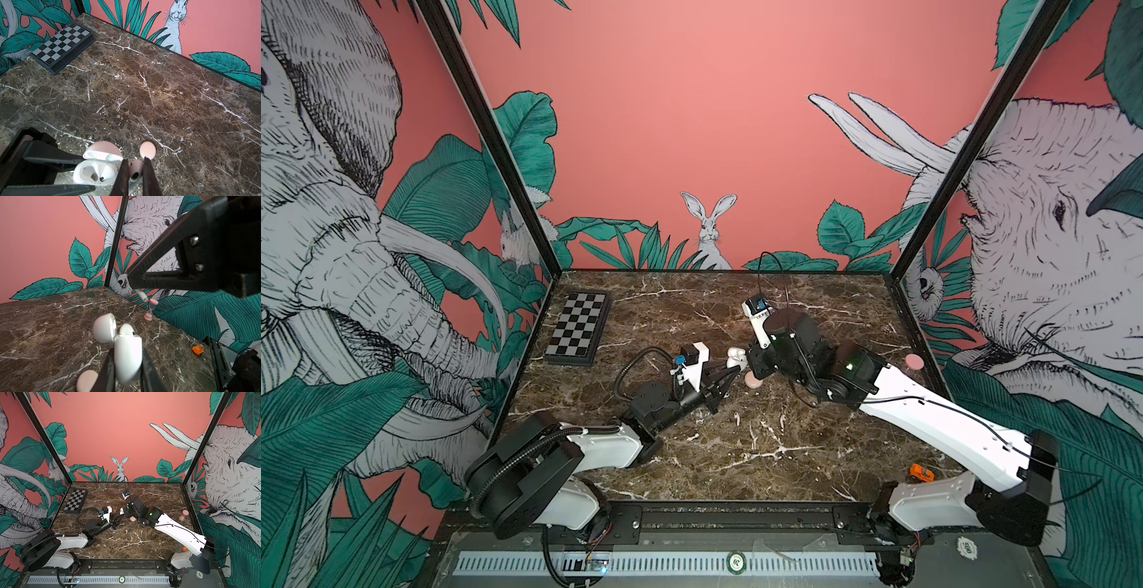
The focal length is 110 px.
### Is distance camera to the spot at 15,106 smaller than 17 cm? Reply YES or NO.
NO

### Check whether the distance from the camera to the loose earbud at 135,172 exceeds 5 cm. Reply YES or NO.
YES

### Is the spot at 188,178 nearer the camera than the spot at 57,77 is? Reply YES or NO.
YES

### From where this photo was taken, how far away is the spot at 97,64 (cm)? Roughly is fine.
Somewhere near 49 cm.

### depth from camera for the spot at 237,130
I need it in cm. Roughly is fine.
About 36 cm.

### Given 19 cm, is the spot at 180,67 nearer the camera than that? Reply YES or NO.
NO

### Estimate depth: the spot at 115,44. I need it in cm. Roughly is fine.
Around 54 cm.

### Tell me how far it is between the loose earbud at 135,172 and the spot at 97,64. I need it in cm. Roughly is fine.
47 cm

